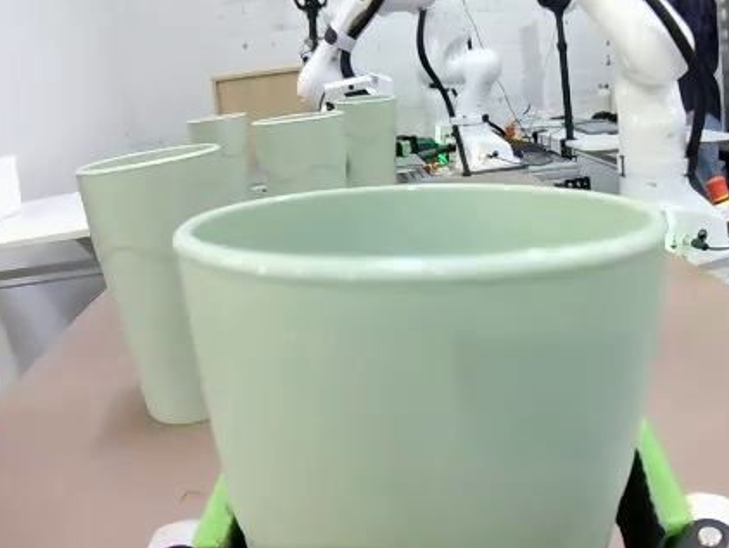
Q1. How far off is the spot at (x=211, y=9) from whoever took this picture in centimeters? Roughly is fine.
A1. Its depth is about 334 centimetres.

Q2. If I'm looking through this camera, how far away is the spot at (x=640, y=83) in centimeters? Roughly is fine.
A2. I'd estimate 86 centimetres.

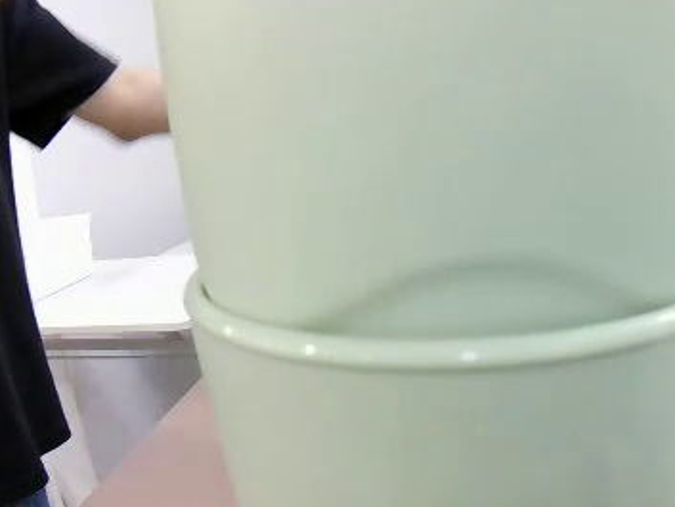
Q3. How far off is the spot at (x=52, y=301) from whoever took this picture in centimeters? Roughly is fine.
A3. Its depth is about 142 centimetres.

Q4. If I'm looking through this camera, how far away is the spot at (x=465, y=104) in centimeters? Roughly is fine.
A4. I'd estimate 6 centimetres.

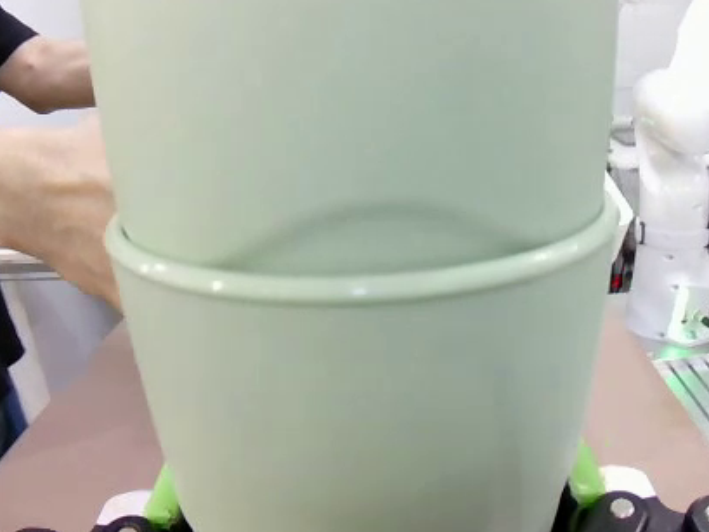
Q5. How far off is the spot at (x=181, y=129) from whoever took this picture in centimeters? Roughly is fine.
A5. Its depth is about 6 centimetres.

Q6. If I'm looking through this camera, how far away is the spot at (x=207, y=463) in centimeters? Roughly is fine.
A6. I'd estimate 8 centimetres.

